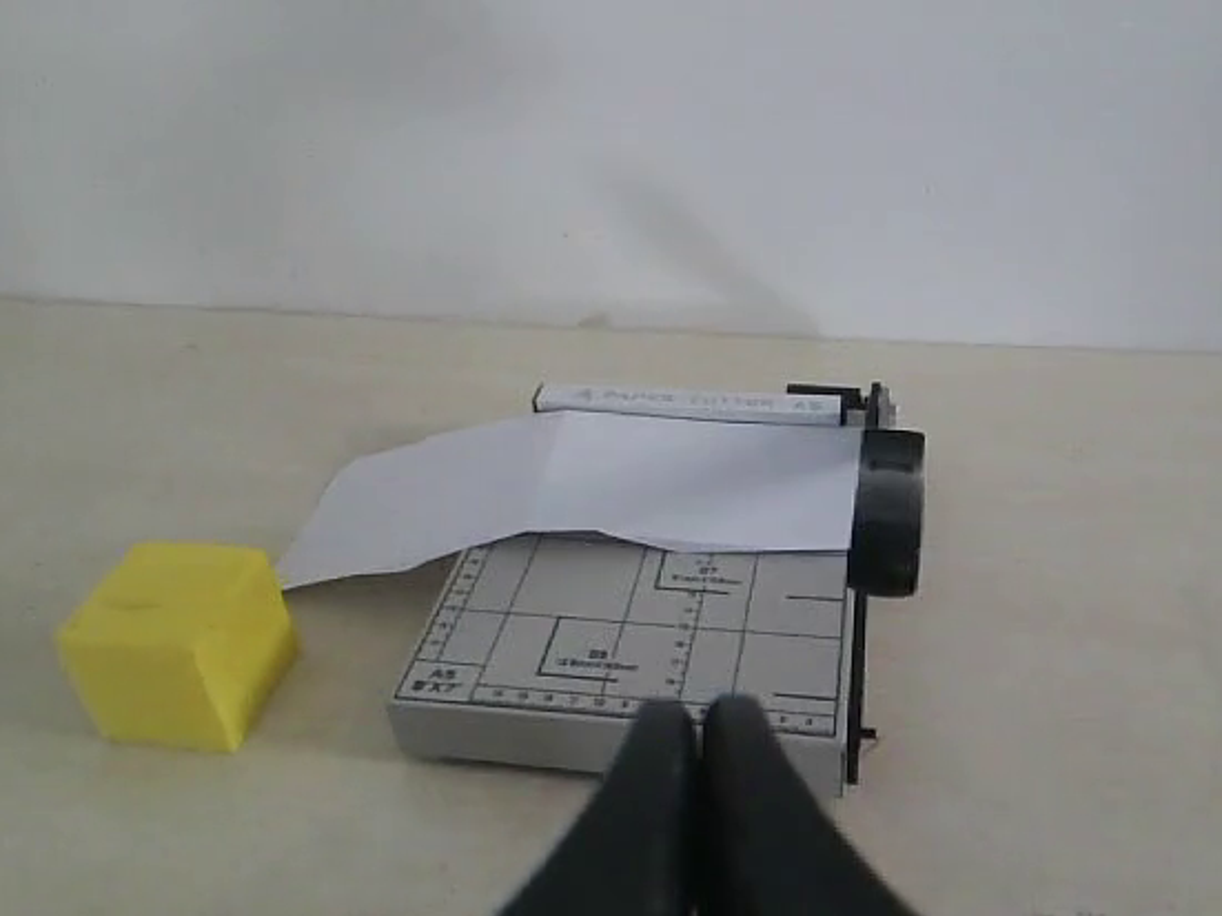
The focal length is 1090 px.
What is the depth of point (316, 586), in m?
0.548
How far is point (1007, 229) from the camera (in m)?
0.652
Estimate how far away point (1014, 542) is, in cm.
54.9
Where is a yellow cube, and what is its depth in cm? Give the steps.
Pixel: (180, 646)
Opposite edges: (169, 743), (184, 544)
Size in pixels = √((184 - 169)² + (743 - 544)²) = 200 px
Real size ≈ 8.4 cm
Distance = focal length · real size / size in pixels = 1090 · 8.4 / 200 = 45.8 cm
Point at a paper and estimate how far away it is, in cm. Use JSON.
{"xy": [668, 484], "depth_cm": 53.3}
